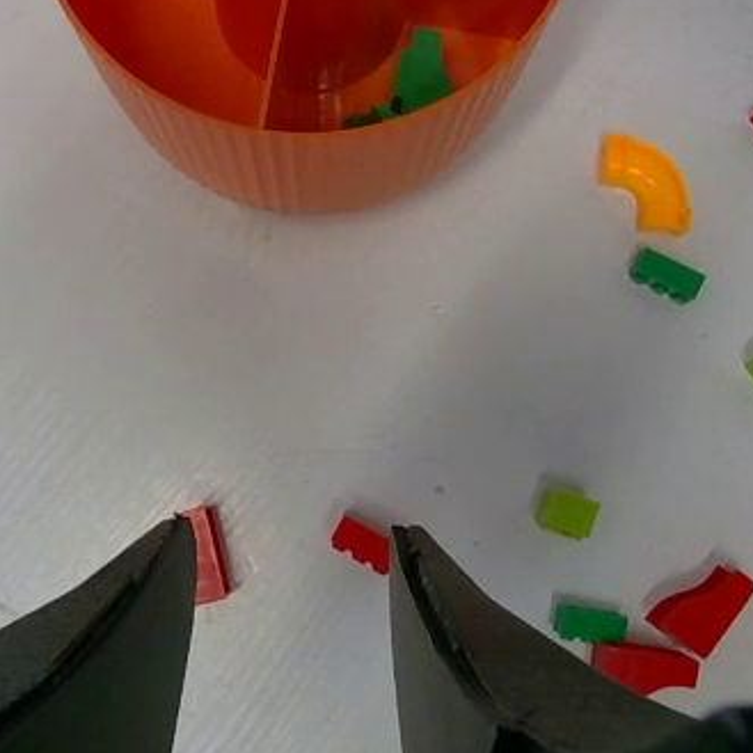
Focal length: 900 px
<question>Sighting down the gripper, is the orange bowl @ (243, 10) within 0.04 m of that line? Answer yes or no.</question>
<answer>Yes.</answer>
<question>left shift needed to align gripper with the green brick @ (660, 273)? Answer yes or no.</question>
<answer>No.</answer>
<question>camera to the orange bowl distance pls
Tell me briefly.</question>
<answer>0.260 m from the camera.</answer>
